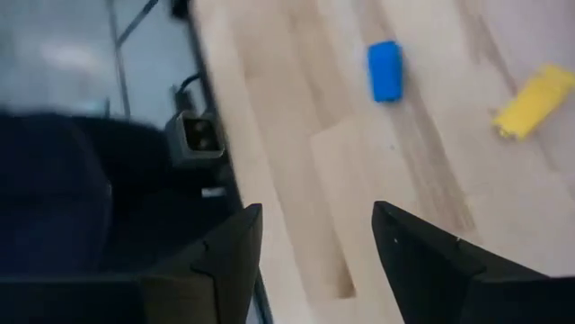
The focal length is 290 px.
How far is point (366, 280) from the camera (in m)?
0.22
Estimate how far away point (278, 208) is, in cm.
26.5
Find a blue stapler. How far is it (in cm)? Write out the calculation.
Location: (384, 69)
Edges: (383, 42), (387, 102)
Span in pixels = √((387 − 383)² + (102 − 42)²) = 60 px
Actual span ≈ 3.9 cm
Depth = focal length × actual span / span in pixels = 290 × 3.9 / 60 = 18.9 cm
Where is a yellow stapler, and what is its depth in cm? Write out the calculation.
Location: (534, 102)
Edges: (522, 88), (548, 115)
Span in pixels = √((548 − 522)² + (115 − 88)²) = 37 px
Actual span ≈ 1.8 cm
Depth = focal length × actual span / span in pixels = 290 × 1.8 / 37 = 14.1 cm
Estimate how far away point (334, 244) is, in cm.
23.3
